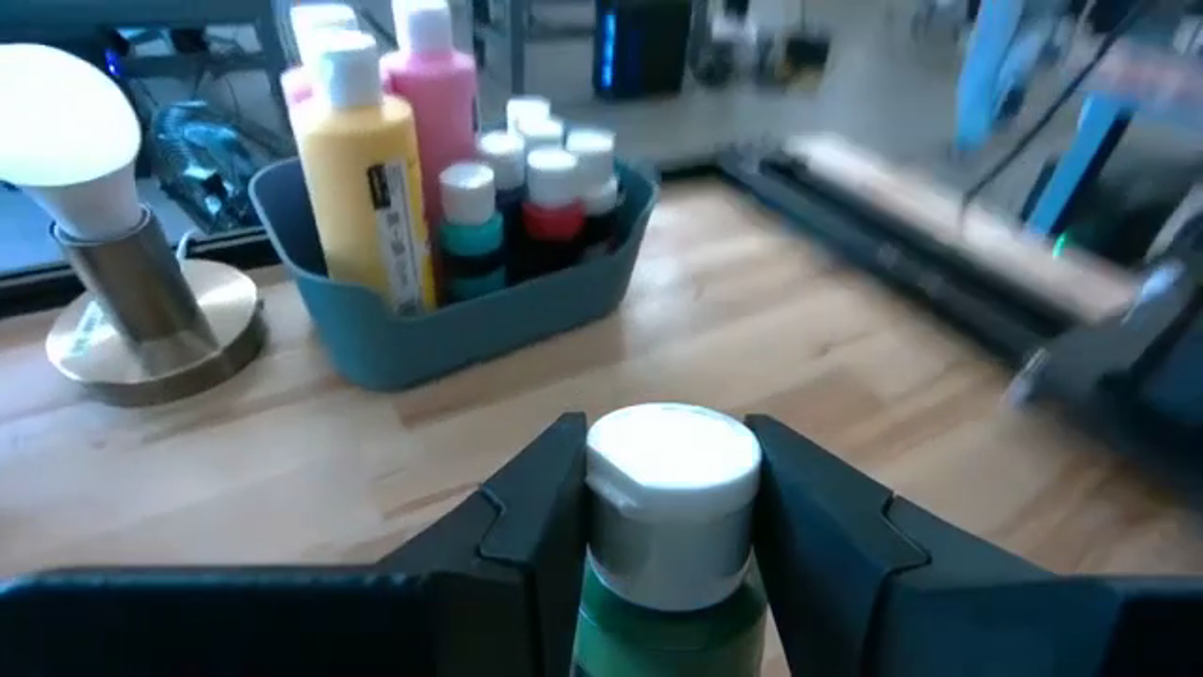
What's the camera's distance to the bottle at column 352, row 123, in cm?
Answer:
Along the camera's viewing axis, the bottle at column 352, row 123 is 24.6 centimetres out.
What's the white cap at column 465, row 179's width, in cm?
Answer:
The physical width of the white cap at column 465, row 179 comes out to 2.6 centimetres.
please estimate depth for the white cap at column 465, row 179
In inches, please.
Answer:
The depth of the white cap at column 465, row 179 is 11.6 inches.
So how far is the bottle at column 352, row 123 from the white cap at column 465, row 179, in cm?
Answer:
The Euclidean distance from the bottle at column 352, row 123 to the white cap at column 465, row 179 measures 6.1 centimetres.
